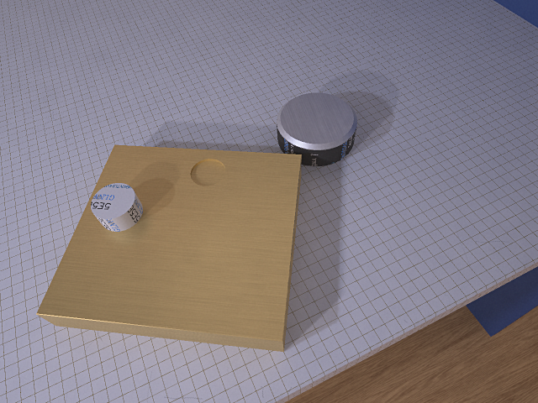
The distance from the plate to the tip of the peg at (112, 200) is 2.1cm.
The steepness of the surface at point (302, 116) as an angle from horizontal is 0 deg.
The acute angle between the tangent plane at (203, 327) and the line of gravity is 89 deg.
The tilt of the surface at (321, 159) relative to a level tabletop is 90 deg.
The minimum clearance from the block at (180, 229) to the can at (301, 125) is 0.9cm.
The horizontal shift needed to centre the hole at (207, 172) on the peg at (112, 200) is 8.8cm.
